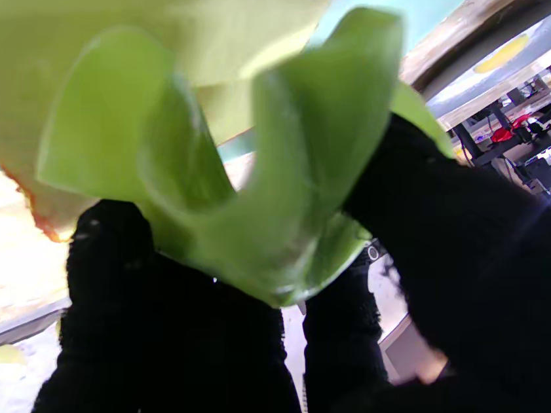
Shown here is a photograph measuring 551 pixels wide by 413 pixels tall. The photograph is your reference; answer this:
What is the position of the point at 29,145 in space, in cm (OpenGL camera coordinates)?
(-6.9, 1.7, -10.0)

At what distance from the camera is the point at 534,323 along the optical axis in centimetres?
4.5

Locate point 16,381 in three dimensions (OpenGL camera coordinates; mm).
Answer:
(-271, -184, -373)

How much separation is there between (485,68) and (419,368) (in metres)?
0.567

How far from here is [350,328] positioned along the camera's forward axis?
102 mm

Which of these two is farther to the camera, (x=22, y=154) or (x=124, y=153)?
(x=22, y=154)

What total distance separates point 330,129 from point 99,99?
0.162 ft

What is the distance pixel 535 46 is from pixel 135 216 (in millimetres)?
398

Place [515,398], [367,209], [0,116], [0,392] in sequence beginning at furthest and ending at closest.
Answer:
[0,392], [0,116], [367,209], [515,398]

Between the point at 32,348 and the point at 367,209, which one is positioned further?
the point at 32,348

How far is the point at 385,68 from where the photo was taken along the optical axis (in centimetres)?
6.7

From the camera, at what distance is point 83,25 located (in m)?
0.081

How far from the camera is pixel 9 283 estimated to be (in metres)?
0.273

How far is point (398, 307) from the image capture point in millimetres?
722

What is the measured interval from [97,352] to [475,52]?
0.968ft

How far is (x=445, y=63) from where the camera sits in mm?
294

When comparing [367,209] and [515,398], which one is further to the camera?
[367,209]

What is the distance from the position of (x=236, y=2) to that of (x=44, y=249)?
220 millimetres

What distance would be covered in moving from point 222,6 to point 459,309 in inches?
3.77

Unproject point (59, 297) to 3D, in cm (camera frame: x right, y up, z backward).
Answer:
(-23.9, -10.1, -39.6)

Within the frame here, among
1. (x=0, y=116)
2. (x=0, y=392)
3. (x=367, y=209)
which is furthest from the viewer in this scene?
(x=0, y=392)

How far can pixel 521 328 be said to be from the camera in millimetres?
46

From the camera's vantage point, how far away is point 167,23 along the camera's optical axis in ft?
0.311
